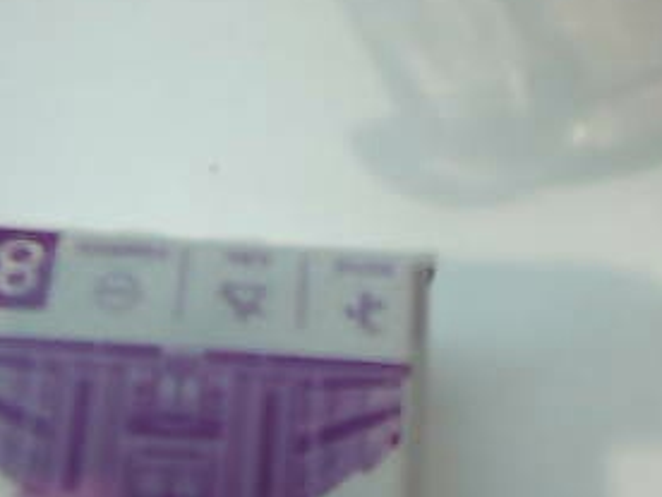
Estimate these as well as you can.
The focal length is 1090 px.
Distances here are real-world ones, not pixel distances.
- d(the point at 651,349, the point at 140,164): 76 mm
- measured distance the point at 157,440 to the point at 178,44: 71 mm
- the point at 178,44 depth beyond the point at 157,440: 51 mm
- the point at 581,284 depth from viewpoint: 153 mm
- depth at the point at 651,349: 150 mm
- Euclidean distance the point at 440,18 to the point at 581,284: 46 mm
